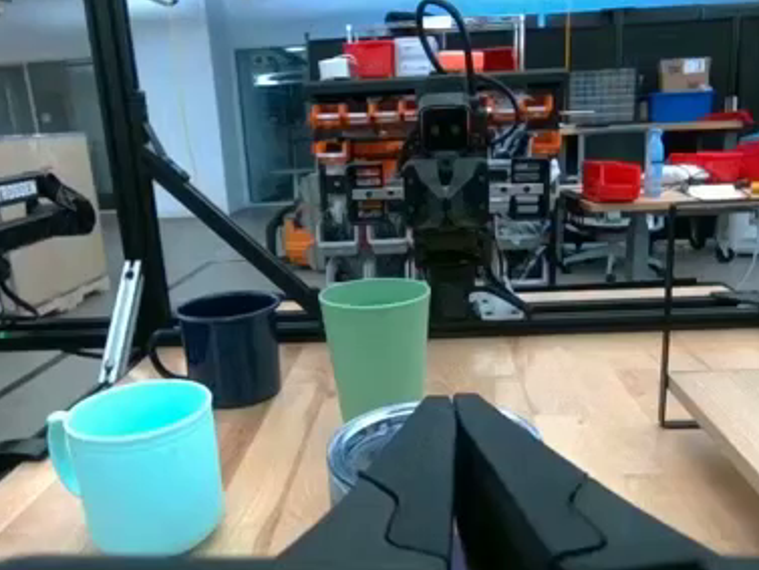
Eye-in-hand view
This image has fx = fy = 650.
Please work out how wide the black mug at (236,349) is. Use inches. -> 3.3 inches
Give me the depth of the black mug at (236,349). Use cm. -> 58.5 centimeters
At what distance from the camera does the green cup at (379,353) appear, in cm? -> 47.5 centimeters
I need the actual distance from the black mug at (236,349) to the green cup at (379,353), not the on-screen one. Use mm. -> 170 millimeters
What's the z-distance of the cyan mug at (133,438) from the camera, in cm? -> 35.4 centimeters
